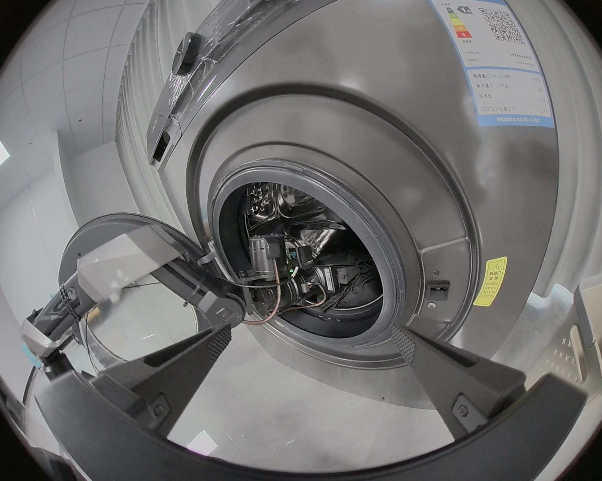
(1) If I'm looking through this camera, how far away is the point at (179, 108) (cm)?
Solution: Depth: 17.1 cm.
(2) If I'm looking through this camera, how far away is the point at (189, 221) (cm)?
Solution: Depth: 33.0 cm.
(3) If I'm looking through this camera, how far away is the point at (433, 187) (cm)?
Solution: Depth: 9.8 cm.
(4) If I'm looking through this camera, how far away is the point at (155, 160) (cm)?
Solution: Depth: 29.1 cm.
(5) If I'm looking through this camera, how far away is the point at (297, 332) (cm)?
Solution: Depth: 33.4 cm.
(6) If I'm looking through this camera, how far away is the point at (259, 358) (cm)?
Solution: Depth: 62.2 cm.
